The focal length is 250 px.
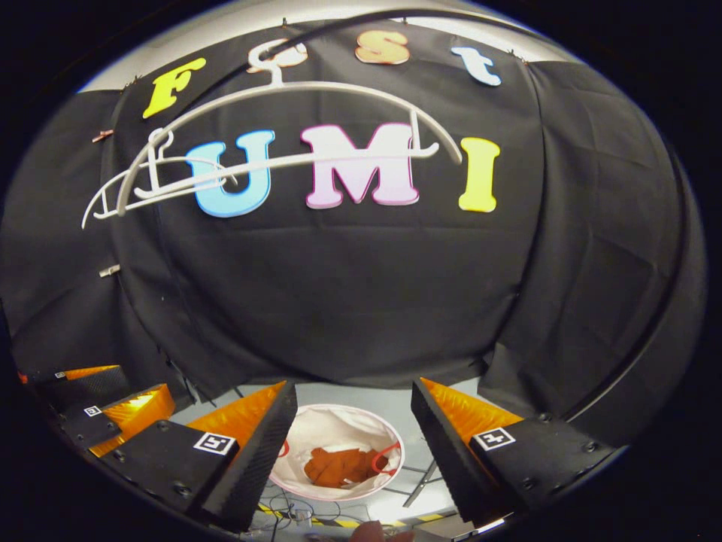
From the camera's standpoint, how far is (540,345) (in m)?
0.855

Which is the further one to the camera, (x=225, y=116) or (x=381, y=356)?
(x=381, y=356)

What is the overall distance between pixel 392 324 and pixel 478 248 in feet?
1.568

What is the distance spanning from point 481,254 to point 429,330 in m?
0.427

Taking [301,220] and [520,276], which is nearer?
[301,220]

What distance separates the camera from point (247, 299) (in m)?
0.840

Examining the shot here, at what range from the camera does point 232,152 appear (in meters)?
0.613

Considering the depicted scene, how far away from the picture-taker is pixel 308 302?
86.1cm

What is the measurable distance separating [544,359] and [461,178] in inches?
39.30

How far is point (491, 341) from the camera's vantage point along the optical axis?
1.103m

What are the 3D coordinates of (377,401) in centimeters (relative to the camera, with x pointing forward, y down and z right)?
(111.7, 79.5, 9.5)

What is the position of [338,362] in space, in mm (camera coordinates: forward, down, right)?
(1028, 476, -103)

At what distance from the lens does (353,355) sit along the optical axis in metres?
1.009

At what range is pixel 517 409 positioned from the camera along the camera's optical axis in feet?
2.952

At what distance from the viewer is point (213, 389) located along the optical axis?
1.010 m

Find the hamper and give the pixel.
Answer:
[326,425]

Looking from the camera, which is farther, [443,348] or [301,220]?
[443,348]

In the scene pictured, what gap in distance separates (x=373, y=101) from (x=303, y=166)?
0.350m
